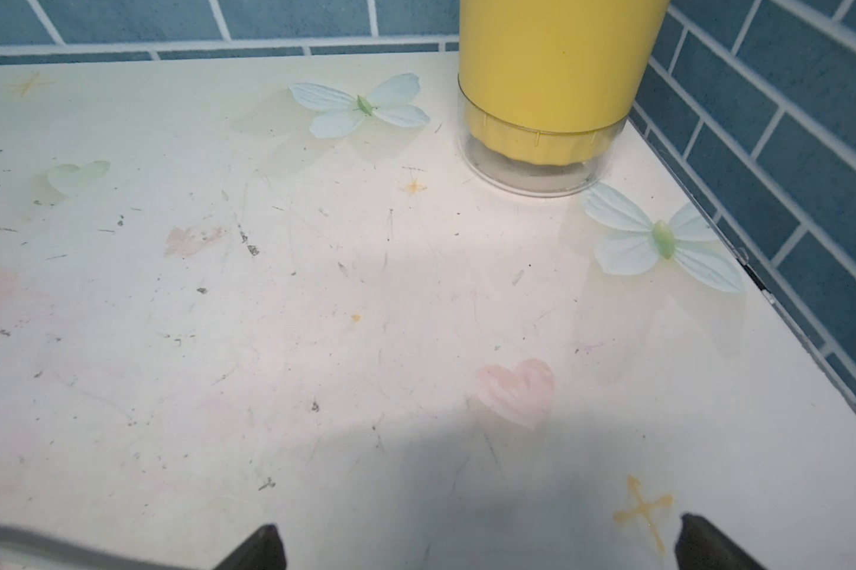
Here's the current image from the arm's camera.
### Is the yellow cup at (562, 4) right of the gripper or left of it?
right

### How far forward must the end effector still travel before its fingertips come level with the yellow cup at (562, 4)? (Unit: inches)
6.0 inches

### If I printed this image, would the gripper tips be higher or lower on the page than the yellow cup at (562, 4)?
lower

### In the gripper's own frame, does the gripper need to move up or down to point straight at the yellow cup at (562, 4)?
up

